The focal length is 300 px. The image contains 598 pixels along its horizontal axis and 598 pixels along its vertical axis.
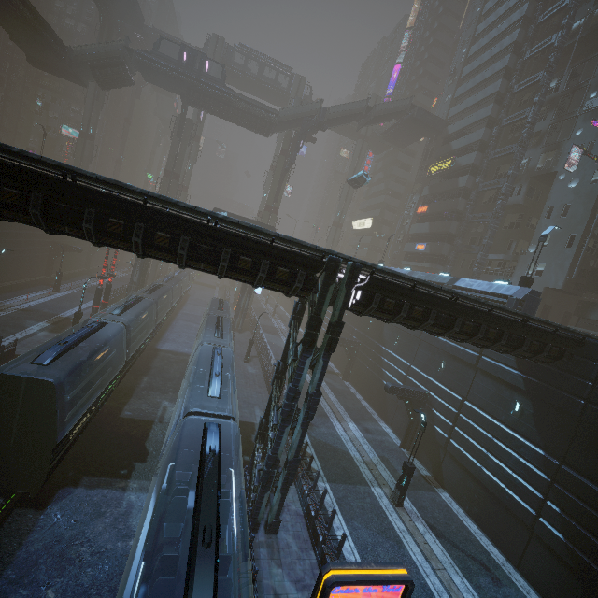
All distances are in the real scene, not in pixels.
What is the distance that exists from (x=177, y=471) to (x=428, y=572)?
12.2m

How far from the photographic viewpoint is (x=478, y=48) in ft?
141

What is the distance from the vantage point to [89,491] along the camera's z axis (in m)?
13.5

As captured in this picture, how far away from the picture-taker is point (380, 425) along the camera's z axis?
26203 mm

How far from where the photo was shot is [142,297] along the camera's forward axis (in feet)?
82.0

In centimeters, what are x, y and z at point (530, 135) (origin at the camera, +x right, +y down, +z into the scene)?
(2562, -1817, 3312)

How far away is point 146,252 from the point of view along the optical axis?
9.70 metres

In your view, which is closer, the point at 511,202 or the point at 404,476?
the point at 404,476

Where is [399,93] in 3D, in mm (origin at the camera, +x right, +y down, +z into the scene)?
(21343, -43578, 63531)

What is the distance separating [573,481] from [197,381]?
60.6 feet

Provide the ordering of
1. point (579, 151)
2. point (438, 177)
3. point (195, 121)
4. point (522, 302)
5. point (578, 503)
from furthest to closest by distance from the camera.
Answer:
point (195, 121)
point (438, 177)
point (579, 151)
point (522, 302)
point (578, 503)

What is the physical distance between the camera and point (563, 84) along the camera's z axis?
106 ft

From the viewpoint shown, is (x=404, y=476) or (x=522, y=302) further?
(x=522, y=302)

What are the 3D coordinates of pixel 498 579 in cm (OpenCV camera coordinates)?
(934, 1315, 1400)

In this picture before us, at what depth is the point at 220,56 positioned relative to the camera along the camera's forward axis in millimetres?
52625

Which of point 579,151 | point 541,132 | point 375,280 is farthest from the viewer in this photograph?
point 541,132

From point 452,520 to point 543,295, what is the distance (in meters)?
23.5

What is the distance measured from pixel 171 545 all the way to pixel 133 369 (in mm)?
20433

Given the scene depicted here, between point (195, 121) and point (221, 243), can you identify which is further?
point (195, 121)

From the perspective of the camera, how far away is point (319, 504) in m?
14.8

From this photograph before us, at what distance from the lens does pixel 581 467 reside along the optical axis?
534 inches

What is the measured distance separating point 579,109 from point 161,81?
48.2 m

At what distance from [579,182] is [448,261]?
15.0 m
